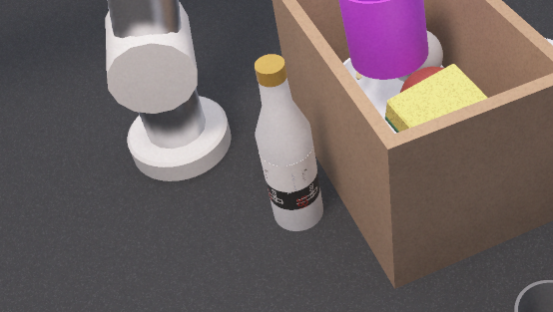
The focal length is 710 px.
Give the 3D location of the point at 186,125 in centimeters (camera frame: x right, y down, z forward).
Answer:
(-11.3, -3.9, 89.3)

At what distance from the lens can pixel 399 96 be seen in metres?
0.692

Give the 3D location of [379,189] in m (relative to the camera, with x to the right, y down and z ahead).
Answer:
(0.099, 0.033, 0.678)

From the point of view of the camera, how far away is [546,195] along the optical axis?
0.752m

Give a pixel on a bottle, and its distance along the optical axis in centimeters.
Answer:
[286,150], 73.7 centimeters

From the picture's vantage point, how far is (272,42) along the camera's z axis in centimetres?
109.1

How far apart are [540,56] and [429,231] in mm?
204

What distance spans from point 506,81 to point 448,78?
0.090m

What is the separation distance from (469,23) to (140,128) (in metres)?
0.444

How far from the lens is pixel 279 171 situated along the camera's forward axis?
762mm

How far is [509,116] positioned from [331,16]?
29.5 cm

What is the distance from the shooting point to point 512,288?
2.440 feet

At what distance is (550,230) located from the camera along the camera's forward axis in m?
0.785

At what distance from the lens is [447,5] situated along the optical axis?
2.682 feet

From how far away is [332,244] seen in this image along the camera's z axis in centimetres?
81.7

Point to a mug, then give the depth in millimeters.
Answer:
(387, 23), 718 millimeters
